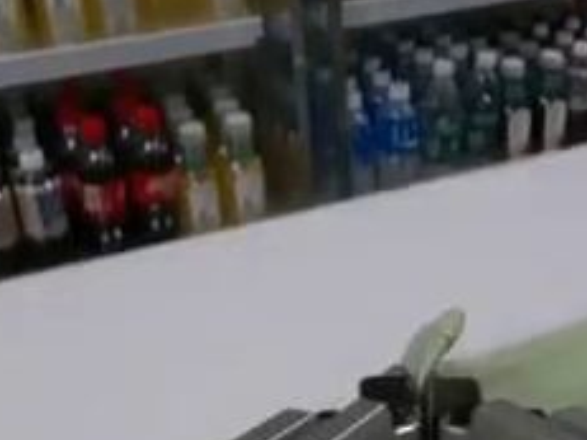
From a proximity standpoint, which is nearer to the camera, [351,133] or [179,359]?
[179,359]

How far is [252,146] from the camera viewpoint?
49.51 inches

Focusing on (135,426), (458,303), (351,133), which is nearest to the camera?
(135,426)

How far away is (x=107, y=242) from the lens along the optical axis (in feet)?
4.003

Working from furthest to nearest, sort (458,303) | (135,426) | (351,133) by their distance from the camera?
(351,133), (458,303), (135,426)

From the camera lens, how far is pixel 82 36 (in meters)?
1.106

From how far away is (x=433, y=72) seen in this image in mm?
1317

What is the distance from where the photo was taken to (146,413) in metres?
0.370

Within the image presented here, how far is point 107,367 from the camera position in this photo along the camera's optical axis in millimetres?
400

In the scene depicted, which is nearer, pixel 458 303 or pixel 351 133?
pixel 458 303

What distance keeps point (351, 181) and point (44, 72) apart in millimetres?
486

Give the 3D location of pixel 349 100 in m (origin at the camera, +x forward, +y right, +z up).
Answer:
(1.211, 0.083, 0.174)

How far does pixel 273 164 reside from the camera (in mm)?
1276

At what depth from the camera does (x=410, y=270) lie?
450 millimetres

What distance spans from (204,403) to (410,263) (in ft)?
0.471

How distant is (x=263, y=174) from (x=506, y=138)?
17.12 inches

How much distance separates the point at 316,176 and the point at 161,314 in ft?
2.701

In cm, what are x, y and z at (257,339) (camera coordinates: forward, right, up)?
(41.0, -1.6, -5.7)

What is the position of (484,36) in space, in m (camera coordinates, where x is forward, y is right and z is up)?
(1.520, 0.355, 0.339)

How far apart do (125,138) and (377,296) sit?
81.6 centimetres

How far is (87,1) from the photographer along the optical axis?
3.612 ft

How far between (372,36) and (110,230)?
0.573m
